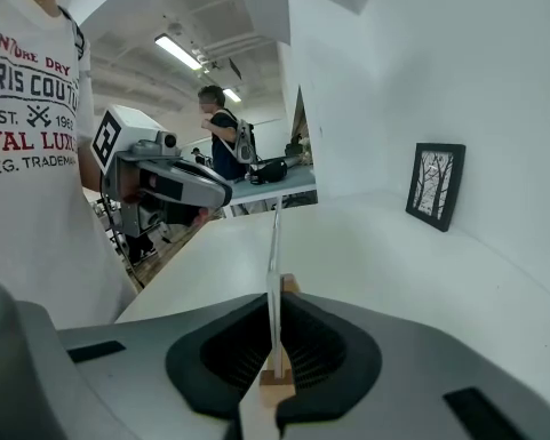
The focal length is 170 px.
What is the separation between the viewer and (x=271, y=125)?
4.497m

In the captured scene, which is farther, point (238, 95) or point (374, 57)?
point (238, 95)

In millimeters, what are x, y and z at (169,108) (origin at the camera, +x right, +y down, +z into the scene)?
(-3083, -3188, 4010)

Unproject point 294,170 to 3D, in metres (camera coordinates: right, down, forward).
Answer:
(0.155, -0.395, 1.348)

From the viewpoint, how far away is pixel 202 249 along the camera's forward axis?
0.389 meters

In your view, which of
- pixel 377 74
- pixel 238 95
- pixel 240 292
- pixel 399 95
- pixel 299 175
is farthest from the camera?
pixel 238 95

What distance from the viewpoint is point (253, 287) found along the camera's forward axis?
0.828 feet

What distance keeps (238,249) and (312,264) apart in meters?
0.163

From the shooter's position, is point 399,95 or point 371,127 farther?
point 371,127

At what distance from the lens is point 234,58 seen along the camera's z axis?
2491mm

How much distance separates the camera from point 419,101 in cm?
24.4

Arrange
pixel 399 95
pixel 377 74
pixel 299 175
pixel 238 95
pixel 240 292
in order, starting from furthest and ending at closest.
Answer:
pixel 238 95
pixel 299 175
pixel 377 74
pixel 399 95
pixel 240 292

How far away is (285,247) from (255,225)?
144 mm

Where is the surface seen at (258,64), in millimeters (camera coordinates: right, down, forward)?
(-375, -3338, 2918)

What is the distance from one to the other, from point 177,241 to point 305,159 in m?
2.257

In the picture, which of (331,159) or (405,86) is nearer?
(405,86)

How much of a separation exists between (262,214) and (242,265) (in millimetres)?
237

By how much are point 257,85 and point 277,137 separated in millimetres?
1569

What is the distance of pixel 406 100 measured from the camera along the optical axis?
11.04 inches

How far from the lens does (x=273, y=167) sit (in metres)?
1.051

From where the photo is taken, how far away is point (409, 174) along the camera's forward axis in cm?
35.0

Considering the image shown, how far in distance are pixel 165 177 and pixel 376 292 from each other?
0.916 ft

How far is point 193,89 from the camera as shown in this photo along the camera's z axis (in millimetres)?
3774
